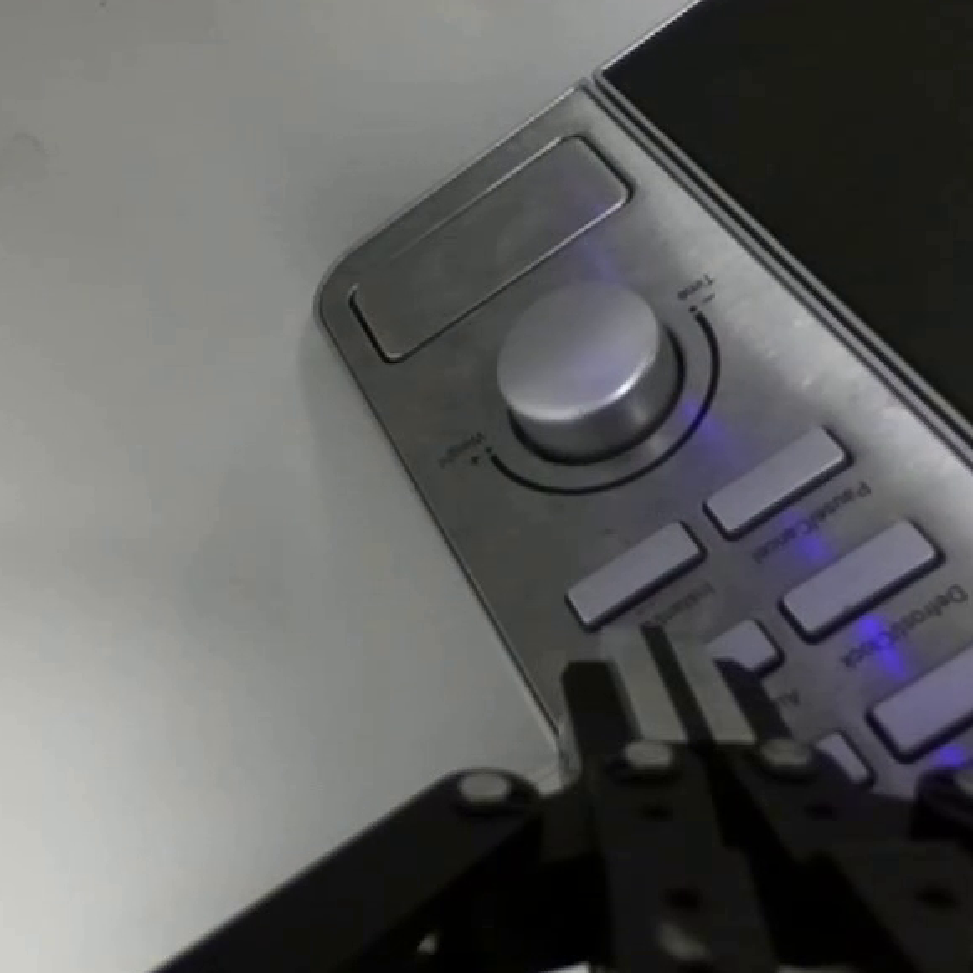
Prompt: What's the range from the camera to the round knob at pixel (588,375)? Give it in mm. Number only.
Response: 199

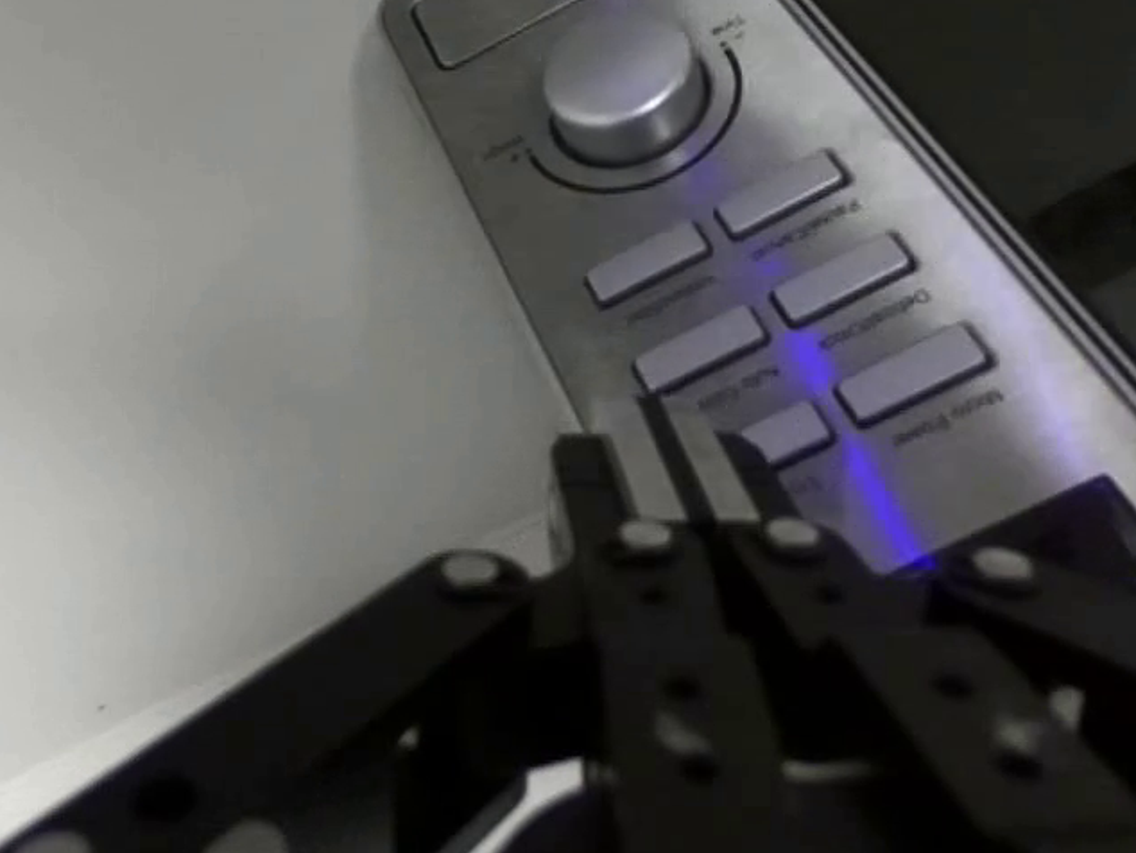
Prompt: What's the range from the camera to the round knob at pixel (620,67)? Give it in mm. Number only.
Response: 243

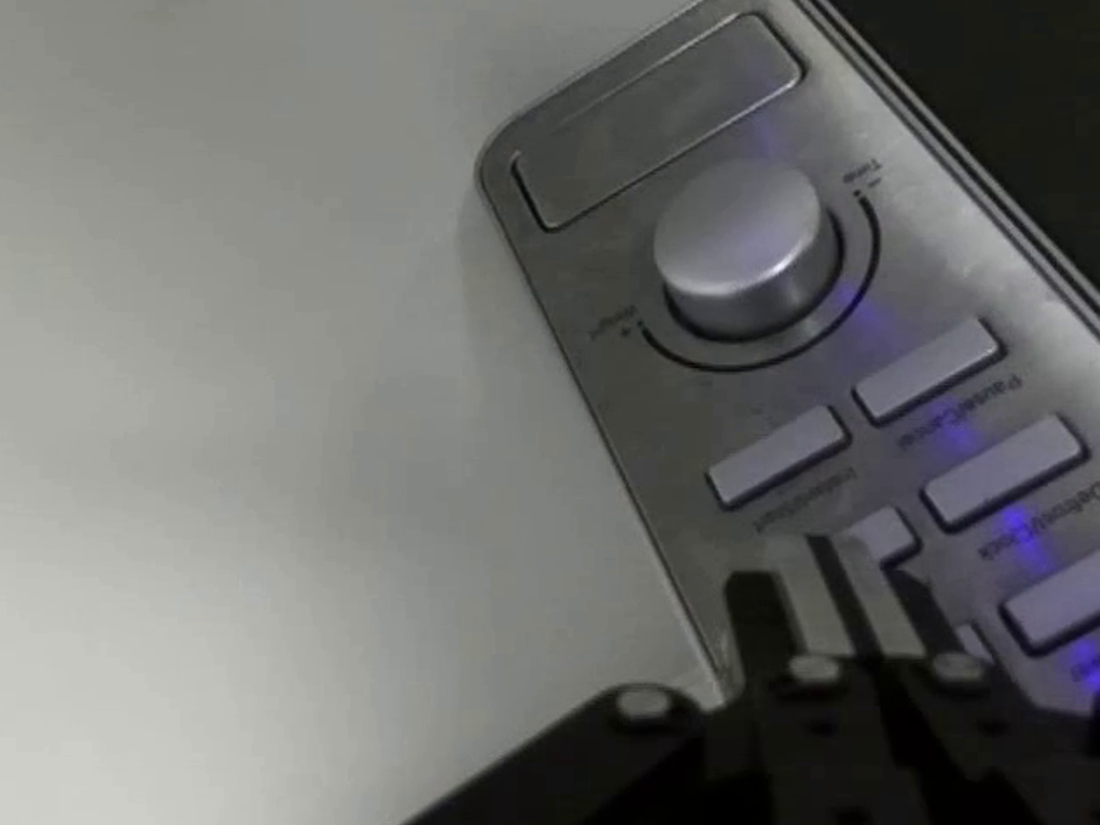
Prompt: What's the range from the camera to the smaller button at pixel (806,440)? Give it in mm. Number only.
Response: 191

